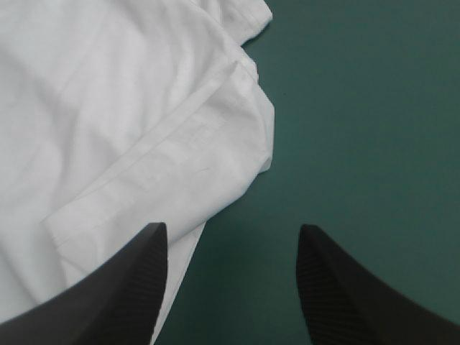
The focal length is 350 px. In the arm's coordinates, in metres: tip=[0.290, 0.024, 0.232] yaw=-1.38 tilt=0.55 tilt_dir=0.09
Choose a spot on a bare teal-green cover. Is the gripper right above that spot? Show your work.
Bare teal-green cover: pixel (359, 108)
Spot straight below the gripper: (216, 235)
Offset right in the image ≈ 0.114 m
Offset up in the image ≈ 0.104 m
Image right, in the arm's axes = (cos(yaw), sin(yaw)) = (cos(-1.38), sin(-1.38)) = (0.190, -0.982)
Image up, in the arm's axes = (-sin(yaw), cos(yaw)) = (0.982, 0.190)
Move = offset right × image right + offset up × image up = 0.114 × (0.190, -0.982) + 0.104 × (0.982, 0.190) = (0.124, -0.092) m
Target = tip + move = (0.290, 0.024) + (0.124, -0.092) = (0.414, -0.068) m
Distance to move = √(0.124² + (-0.092)²) = 0.154 m
Lined up (within 0.02 m)? 0.154 ≥ 0.02, so no
